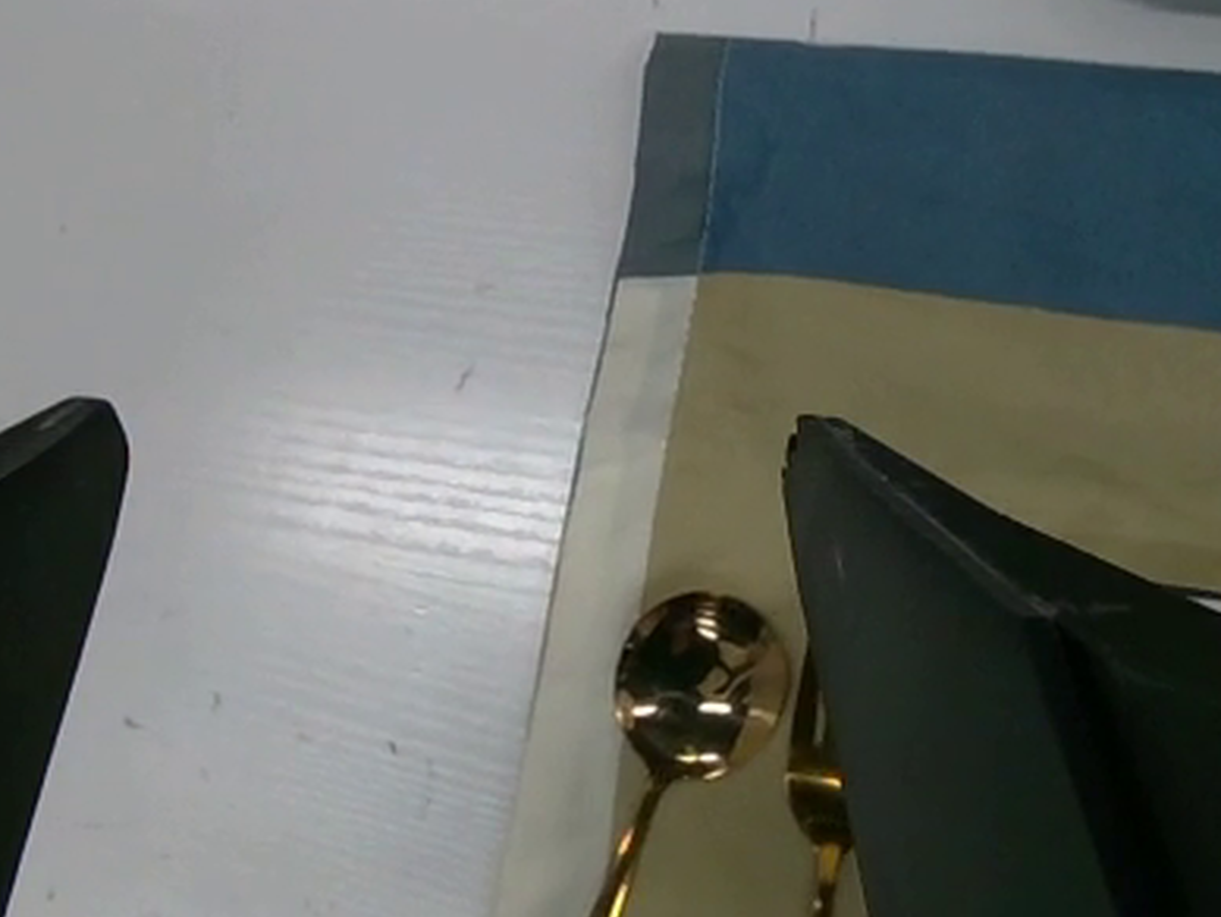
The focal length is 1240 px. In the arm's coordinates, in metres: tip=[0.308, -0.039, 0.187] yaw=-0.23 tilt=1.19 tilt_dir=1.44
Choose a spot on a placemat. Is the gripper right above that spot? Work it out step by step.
Placemat: at (1062, 196)
Where the gripper would land: (628, 563)
Error right in the image ≈ 0.109 m
Error up in the image ≈ 0.086 m
Image right, in the arm's axes = (cos(yaw), sin(yaw)) = (cos(-0.23), sin(-0.23)) = (0.974, -0.228)
Image up, in the arm's axes = (-sin(yaw), cos(yaw)) = (0.228, 0.974)
Move = error right * image right + error up * image up = 0.109 * (0.974, -0.228) + 0.086 * (0.228, 0.974) = (0.126, 0.059) m
Goal = tip + move = (0.308, -0.039) + (0.126, 0.059) = (0.434, 0.020) m
Distance to move = sqrt(0.126^2 + 0.059^2) = 0.139 m
Lined up (within 0.02 m)? 0.139 >= 0.02, so no
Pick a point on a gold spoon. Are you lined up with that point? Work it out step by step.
Gold spoon: at (698, 667)
Where the gripper would land: (628, 563)
Error right in the image ≈ 0.017 m
Error up in the image ≈ -0.025 m
Image right, in the arm's axes = (cos(yaw), sin(yaw)) = (cos(-0.23), sin(-0.23)) = (0.974, -0.228)
Image up, in the arm's axes = (-sin(yaw), cos(yaw)) = (0.228, 0.974)
Move = error right * image right + error up * image up = 0.017 * (0.974, -0.228) + (-0.025) * (0.228, 0.974) = (0.011, -0.028) m
Goal = tip + move = (0.308, -0.039) + (0.011, -0.028) = (0.319, -0.067) m
Distance to move = sqrt(0.011^2 + (-0.028)^2) = 0.030 m
Lined up (within 0.02 m)? 0.030 >= 0.02, so no
